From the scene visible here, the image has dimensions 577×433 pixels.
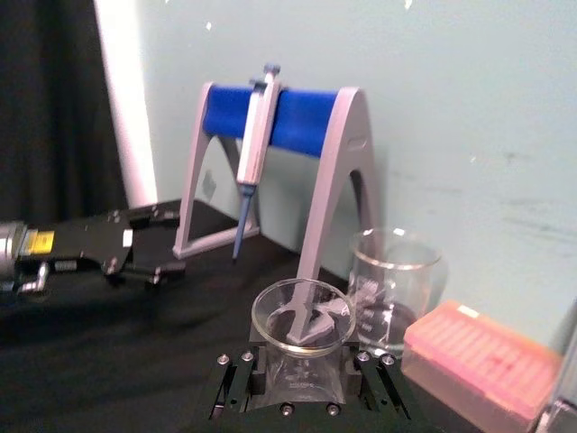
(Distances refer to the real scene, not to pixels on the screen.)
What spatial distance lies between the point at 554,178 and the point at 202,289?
42.6cm

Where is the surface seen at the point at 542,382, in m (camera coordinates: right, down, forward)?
(0.212, 0.138, 0.291)

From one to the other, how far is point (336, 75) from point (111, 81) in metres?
0.74

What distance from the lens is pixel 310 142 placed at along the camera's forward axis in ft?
1.26

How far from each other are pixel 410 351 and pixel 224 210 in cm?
53.8

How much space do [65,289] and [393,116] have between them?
1.625 feet

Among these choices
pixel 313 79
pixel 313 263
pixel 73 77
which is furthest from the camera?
pixel 73 77

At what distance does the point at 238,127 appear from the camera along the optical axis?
18.97 inches

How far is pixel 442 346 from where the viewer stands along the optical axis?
0.33 metres

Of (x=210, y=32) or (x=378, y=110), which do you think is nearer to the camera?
(x=378, y=110)

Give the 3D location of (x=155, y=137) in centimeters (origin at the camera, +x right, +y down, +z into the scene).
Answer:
(-37.6, -22.8, 101.9)

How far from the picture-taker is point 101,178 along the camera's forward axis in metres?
1.00

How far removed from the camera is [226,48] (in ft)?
2.11

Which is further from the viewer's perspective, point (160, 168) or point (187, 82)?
point (160, 168)

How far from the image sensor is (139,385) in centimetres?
34.5

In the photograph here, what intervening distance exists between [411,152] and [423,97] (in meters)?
0.06

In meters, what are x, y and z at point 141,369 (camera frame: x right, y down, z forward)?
(-0.149, 0.158, 0.364)

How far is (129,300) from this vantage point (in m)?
0.47

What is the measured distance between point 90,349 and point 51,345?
0.05 metres

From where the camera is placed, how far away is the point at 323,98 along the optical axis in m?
0.37

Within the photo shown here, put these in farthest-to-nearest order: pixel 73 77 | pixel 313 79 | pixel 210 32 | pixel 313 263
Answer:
pixel 73 77 → pixel 210 32 → pixel 313 79 → pixel 313 263

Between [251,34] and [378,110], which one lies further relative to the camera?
[251,34]

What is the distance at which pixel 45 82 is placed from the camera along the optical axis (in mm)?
847
